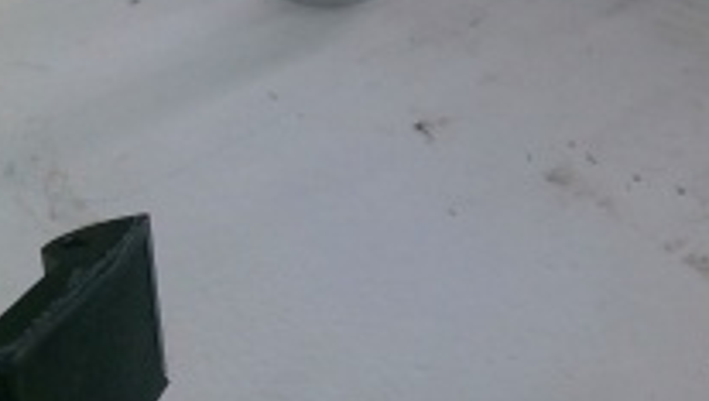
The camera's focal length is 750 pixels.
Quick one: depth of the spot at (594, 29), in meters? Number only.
0.311
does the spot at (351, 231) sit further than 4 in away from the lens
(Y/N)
Y
